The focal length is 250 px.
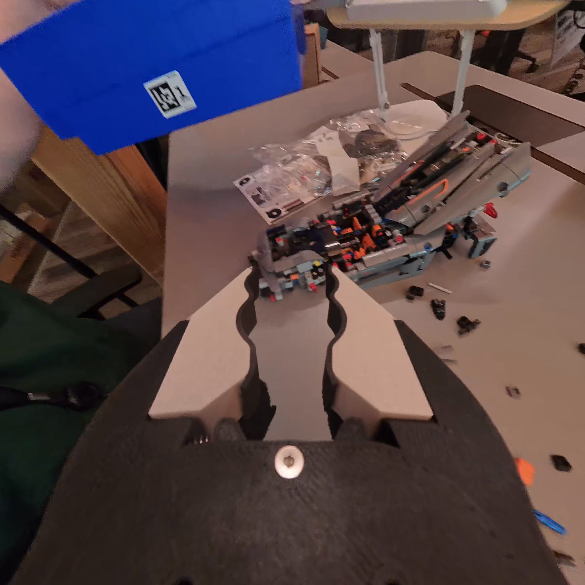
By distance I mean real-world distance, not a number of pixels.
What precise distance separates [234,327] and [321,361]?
7.11 inches

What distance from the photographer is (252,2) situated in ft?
0.655

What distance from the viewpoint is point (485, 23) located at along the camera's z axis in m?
0.283

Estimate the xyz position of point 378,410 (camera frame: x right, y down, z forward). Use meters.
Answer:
(0.022, 0.030, 0.063)

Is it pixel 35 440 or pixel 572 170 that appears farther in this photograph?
pixel 572 170

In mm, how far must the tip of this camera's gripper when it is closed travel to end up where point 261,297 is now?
164

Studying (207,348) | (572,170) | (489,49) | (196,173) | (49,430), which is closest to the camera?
(207,348)

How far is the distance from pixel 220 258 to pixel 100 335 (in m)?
0.236

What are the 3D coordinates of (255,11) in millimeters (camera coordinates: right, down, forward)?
(-31, -233, 203)

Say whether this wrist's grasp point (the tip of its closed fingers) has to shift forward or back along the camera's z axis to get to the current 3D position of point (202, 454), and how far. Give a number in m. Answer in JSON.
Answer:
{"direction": "back", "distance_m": 0.102}

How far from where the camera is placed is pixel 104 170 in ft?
2.032

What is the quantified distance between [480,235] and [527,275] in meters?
0.066

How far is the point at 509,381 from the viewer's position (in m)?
0.214

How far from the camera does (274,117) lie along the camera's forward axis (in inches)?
24.07

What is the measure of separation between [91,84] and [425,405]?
0.379 m

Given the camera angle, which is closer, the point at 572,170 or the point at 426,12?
the point at 426,12

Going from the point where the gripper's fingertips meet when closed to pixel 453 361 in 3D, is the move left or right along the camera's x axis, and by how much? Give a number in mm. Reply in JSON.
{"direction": "right", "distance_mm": 150}

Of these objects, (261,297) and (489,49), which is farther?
(489,49)

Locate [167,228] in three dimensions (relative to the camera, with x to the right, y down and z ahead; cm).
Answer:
(-21.7, -11.1, 42.6)

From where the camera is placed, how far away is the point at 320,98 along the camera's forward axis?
2.065ft

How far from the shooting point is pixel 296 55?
228mm

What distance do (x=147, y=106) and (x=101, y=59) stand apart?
0.147ft

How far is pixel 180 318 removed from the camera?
0.313 meters

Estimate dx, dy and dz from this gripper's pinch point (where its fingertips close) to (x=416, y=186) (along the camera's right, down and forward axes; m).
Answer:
(0.127, -0.095, 0.100)

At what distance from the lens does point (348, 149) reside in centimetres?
37.8

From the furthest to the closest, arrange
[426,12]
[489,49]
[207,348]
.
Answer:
[489,49] → [426,12] → [207,348]

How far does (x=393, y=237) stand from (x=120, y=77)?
12.52 inches
